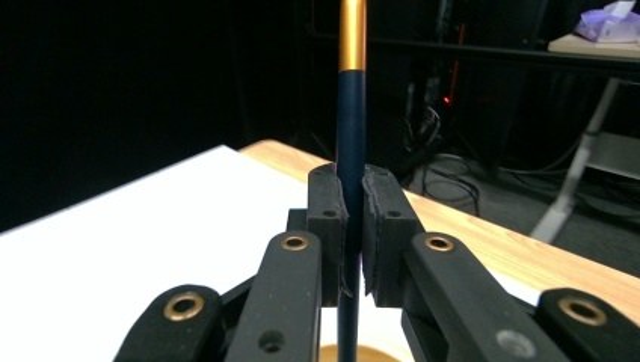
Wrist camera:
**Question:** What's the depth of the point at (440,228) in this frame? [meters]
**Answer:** 0.388 meters

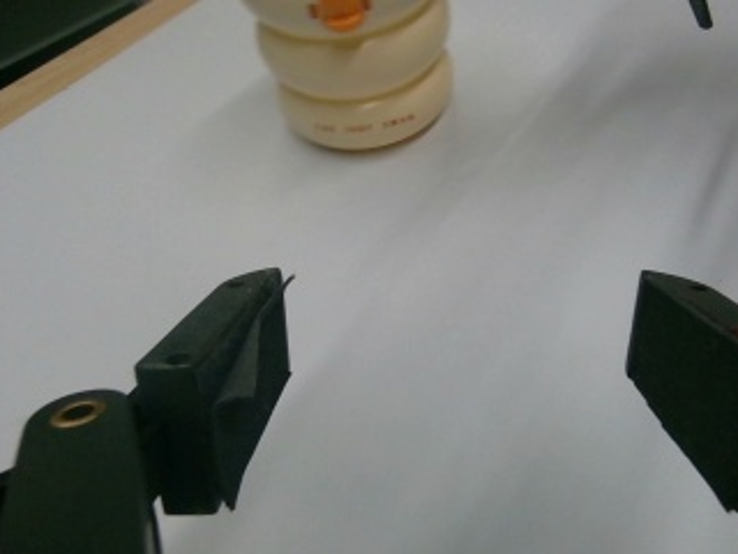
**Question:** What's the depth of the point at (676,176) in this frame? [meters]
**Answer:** 0.237 meters

